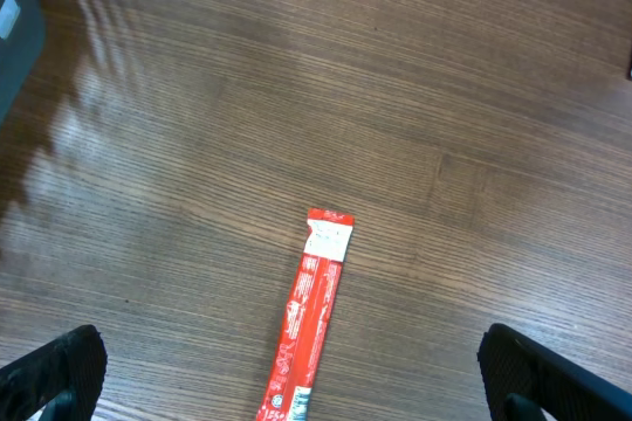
Verify: TCP axis passes within 2.2 cm of the red stick packet at x=331, y=223.
no

how far is the red stick packet at x=331, y=223 in front of gripper along the direction its pointing
Answer in a sentence.
The red stick packet at x=331, y=223 is 15.4 cm ahead.

